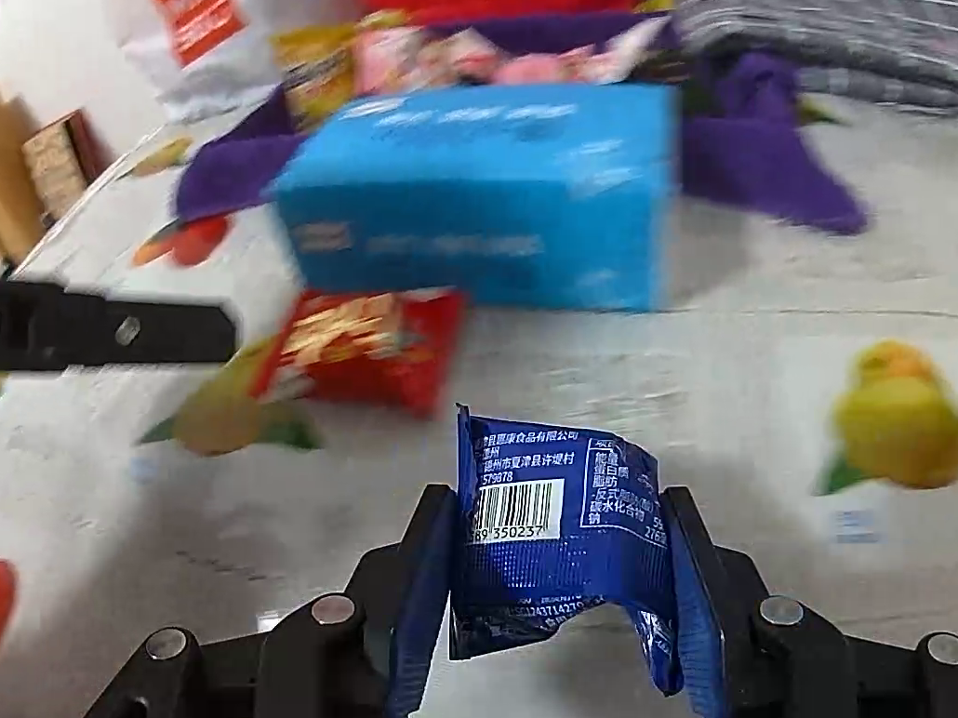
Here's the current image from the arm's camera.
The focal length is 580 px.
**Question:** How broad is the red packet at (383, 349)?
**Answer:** 3.8 cm

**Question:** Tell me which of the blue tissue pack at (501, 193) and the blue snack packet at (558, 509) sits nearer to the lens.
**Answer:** the blue snack packet

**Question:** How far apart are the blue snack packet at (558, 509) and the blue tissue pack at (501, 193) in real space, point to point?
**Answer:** 12.0 cm

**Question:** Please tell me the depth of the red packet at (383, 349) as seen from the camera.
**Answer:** 18.3 cm

